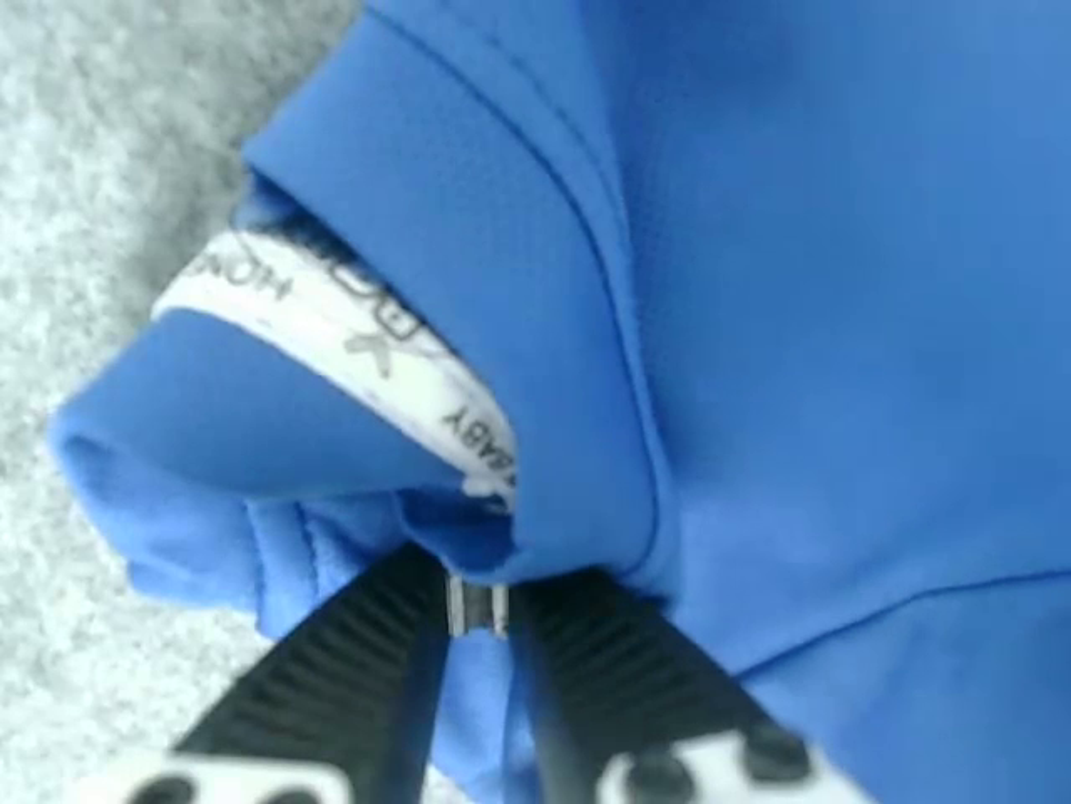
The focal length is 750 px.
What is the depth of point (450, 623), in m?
0.12
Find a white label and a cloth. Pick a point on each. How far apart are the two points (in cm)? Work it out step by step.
White label: at (298, 300), depth: about 8.5 cm
Cloth: at (742, 250), depth: about 9.9 cm
Gap across the image: about 5.5 cm
Depth gap = 9.9 - 8.5 = 1.4 cm
Total distance = sqrt(gap across the image^2 + depth gap^2) = sqrt(5.5^2 + 1.4^2) = 5.7 cm
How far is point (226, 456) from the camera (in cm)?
8.5
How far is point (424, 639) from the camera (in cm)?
10.3
